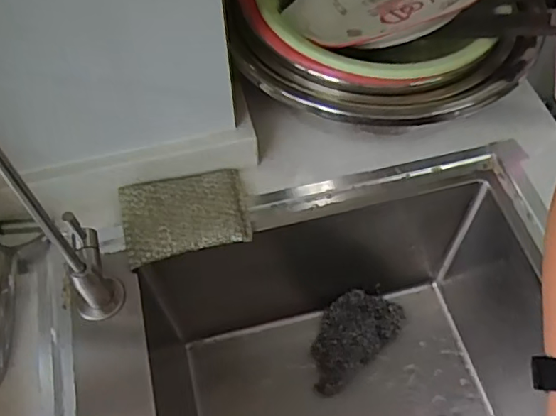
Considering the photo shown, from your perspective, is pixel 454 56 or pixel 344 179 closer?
pixel 454 56

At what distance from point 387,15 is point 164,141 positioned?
0.796ft

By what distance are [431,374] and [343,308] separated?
0.129m

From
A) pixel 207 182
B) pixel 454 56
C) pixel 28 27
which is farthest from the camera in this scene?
pixel 207 182

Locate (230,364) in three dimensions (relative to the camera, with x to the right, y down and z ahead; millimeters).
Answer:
(-58, 189, 683)

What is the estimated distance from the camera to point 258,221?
545 mm

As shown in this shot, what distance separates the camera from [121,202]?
1.781ft

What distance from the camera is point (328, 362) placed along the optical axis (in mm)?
670

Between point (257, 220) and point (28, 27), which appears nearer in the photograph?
point (28, 27)

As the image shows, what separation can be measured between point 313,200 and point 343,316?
0.655 feet

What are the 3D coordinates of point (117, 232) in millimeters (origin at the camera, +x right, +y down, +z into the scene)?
(-152, 23, 539)

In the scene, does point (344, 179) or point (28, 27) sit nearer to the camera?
point (28, 27)

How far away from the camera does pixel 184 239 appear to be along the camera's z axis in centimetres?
52.1

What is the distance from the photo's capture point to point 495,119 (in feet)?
1.949

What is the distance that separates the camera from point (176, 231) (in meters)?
0.523

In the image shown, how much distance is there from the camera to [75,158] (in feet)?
1.745

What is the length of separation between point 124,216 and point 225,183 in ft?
0.332

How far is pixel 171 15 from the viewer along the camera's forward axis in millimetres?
439

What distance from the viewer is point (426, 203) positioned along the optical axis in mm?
580

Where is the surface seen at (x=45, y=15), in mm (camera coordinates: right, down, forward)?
(-172, -143, 420)

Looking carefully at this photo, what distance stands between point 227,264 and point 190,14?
0.861ft

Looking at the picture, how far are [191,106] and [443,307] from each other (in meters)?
0.409

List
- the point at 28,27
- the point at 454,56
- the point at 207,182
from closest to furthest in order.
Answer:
the point at 28,27 → the point at 454,56 → the point at 207,182
